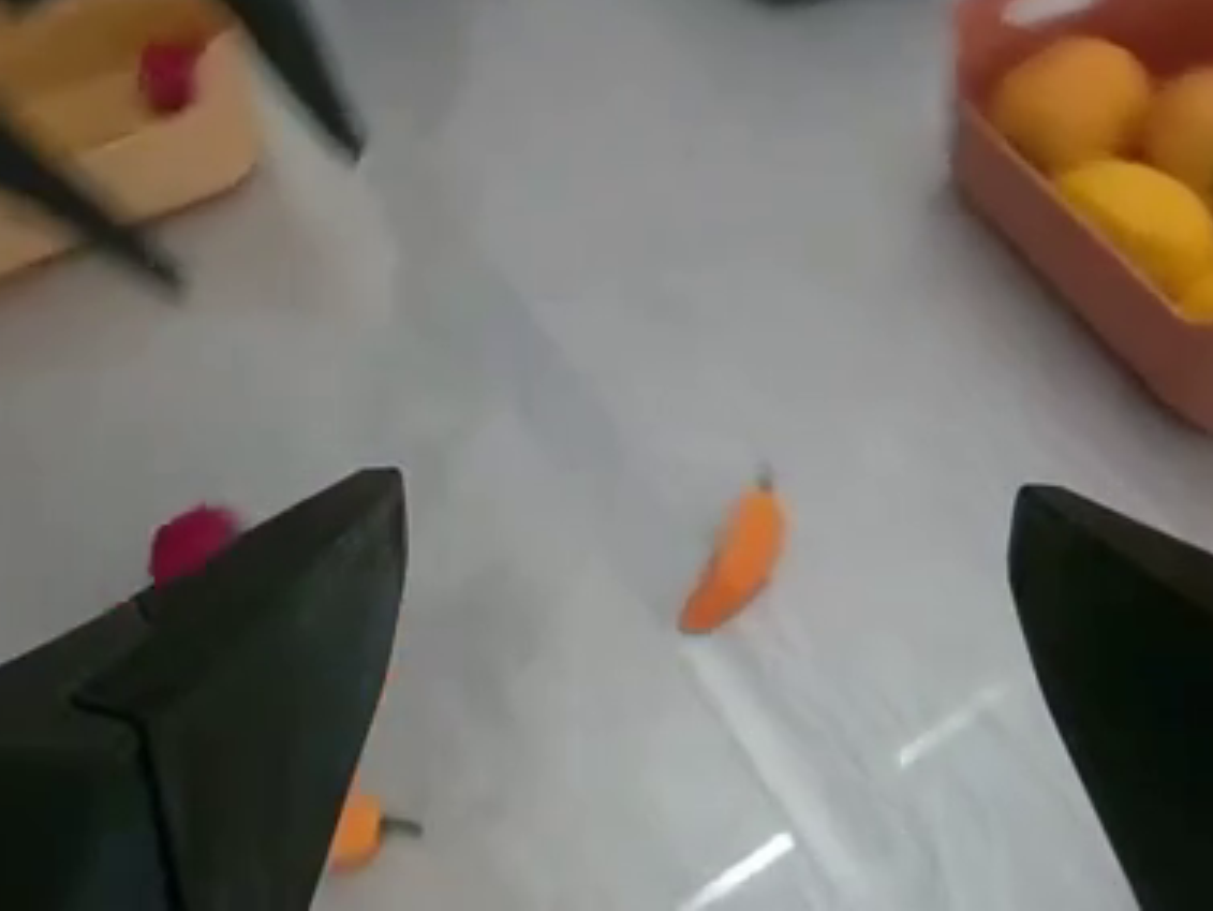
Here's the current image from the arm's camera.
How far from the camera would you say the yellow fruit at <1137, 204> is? 38.2 centimetres
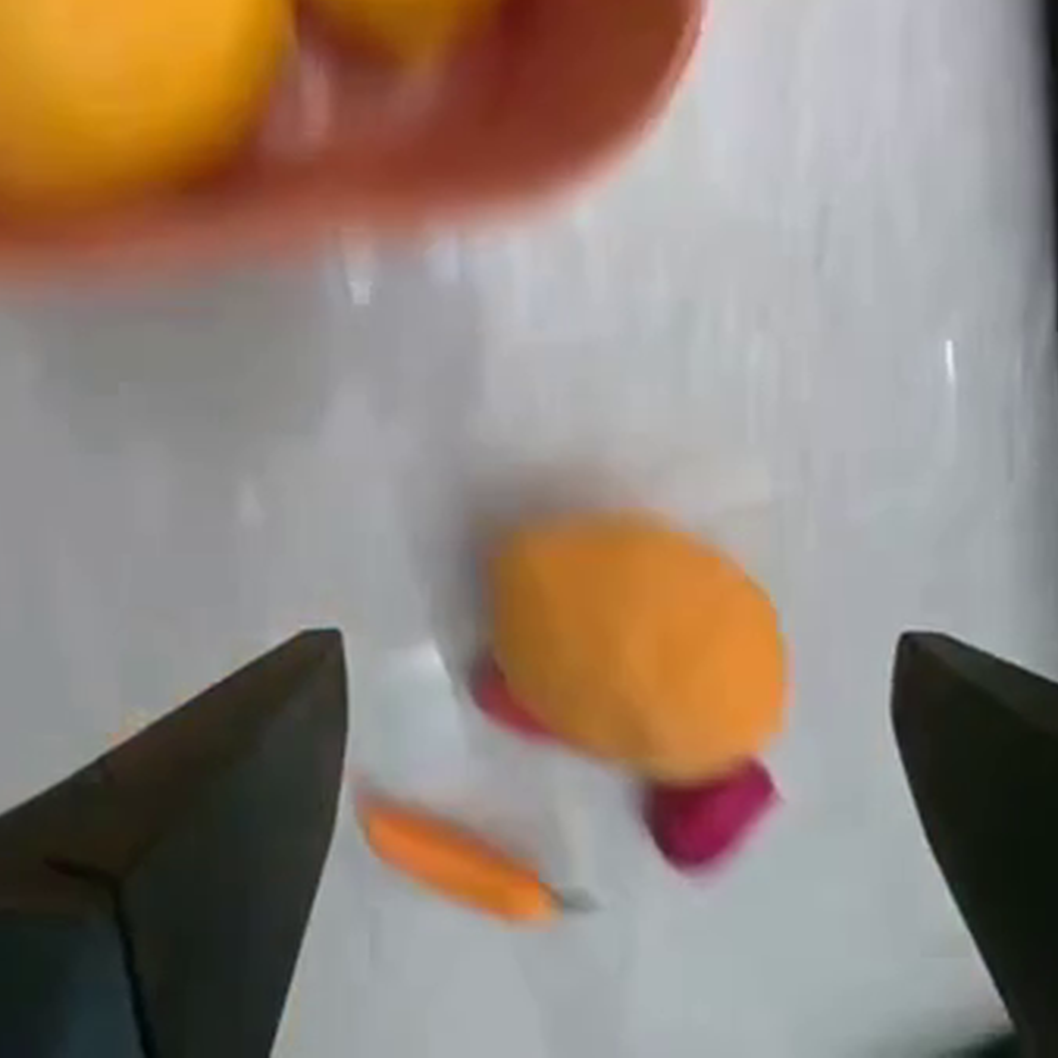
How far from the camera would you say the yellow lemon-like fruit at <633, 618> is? 21.1 centimetres
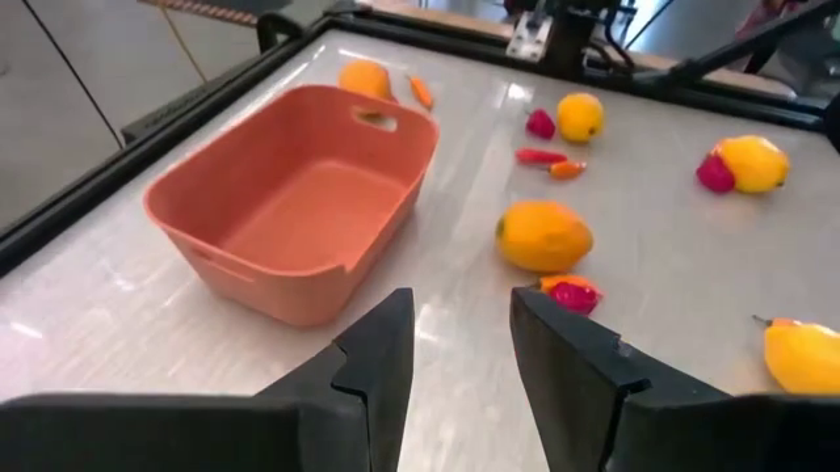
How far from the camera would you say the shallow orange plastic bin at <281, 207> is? 38.0 centimetres
